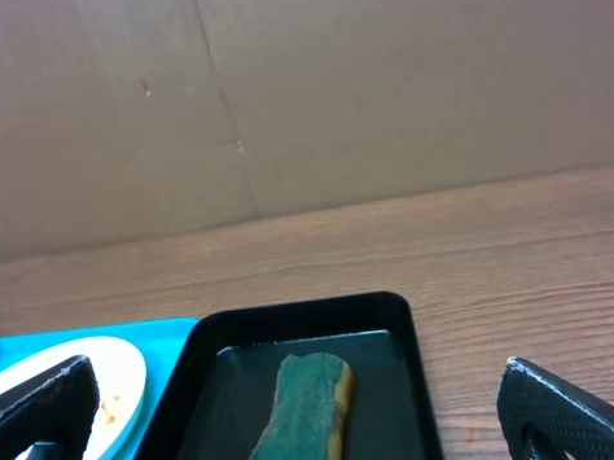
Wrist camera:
What planar nudge makes the fingers point straight at the sponge?
Answer:
1.3 centimetres right and 15.3 centimetres down
The black tray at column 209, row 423 closer than 10 centimetres to the fingertips? True or false?
Answer:
false
Tell me whether the jaws would still fall short of the sponge once pushed 30 centimetres along their axis. True or false?
Answer:
false
